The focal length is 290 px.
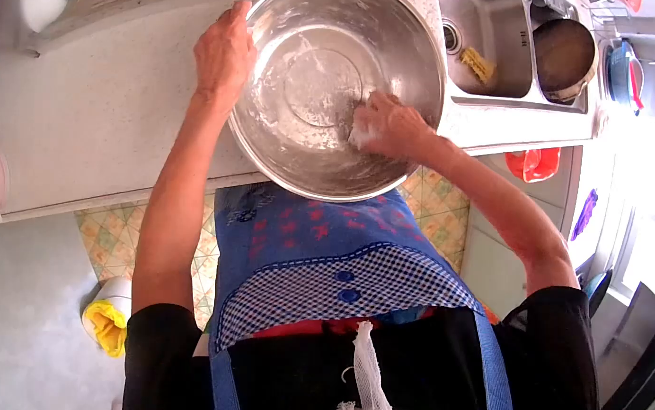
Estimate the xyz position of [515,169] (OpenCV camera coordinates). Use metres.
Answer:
(0.624, -0.107, 0.809)

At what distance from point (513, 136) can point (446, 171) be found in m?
0.435

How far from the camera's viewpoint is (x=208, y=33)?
0.249 m

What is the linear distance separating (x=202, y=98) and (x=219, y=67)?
0.038 metres

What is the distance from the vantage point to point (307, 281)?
24.0 cm

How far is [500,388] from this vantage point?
0.484 feet

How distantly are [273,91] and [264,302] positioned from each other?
32.4 cm

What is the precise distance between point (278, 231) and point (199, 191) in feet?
0.338

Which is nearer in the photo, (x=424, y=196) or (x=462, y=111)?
(x=462, y=111)

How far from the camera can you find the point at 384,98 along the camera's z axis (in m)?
0.386

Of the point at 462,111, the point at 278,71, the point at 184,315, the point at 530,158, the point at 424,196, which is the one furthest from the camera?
the point at 424,196

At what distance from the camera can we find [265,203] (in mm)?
406

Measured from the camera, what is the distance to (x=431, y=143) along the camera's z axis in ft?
1.093

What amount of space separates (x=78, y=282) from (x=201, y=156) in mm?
1306

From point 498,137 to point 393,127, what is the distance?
38.7 cm

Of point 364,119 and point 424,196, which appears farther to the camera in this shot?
point 424,196

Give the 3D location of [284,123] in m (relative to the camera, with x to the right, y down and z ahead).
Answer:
(-0.066, -0.127, 0.438)

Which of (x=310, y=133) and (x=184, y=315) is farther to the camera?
(x=310, y=133)

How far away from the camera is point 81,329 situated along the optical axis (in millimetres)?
877

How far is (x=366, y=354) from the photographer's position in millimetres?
162

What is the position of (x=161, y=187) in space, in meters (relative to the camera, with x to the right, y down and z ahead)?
(-0.169, -0.017, 0.261)

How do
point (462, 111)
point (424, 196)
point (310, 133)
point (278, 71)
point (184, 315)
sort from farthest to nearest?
point (424, 196) → point (462, 111) → point (310, 133) → point (278, 71) → point (184, 315)

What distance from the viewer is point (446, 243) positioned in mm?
1766
